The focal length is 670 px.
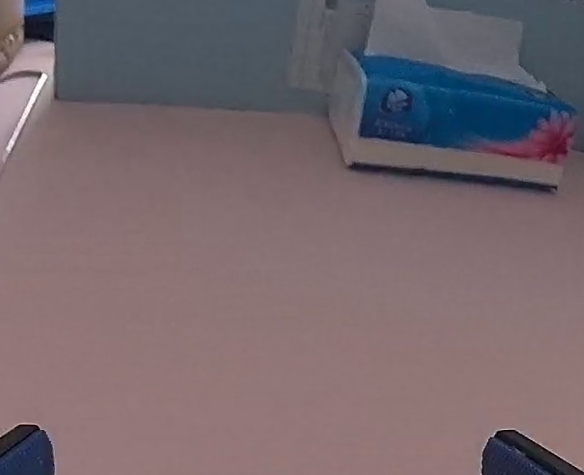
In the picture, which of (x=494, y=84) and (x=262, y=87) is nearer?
(x=494, y=84)

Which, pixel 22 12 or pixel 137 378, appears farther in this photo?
pixel 22 12

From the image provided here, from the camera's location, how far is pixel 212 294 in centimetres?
29.8

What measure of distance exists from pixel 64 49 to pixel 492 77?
318 millimetres

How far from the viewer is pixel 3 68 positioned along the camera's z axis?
0.546 meters

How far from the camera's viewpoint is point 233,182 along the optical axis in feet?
1.328

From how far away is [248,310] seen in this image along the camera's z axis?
292mm

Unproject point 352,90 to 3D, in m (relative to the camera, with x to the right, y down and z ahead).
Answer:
(0.041, -0.099, 0.446)

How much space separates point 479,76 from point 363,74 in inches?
3.60

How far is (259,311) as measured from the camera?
293 mm

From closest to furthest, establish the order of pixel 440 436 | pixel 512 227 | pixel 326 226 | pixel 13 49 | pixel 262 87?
pixel 440 436 < pixel 326 226 < pixel 512 227 < pixel 262 87 < pixel 13 49

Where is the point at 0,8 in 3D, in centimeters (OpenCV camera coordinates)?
(-24.8, -20.0, 51.6)

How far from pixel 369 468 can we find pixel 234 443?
1.86 inches

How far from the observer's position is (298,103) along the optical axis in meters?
0.525

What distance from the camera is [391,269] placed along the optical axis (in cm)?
33.8

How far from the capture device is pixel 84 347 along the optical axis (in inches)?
10.02

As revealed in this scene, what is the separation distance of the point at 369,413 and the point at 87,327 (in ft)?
0.392

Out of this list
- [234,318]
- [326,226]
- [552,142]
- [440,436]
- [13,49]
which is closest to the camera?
[440,436]

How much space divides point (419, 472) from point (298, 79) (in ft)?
1.184

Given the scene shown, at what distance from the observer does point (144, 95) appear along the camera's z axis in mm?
508

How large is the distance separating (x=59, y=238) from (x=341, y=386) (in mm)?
163

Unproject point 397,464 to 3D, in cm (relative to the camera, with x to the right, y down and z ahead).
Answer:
(3.7, 7.9, 22.3)

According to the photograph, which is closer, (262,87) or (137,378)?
(137,378)
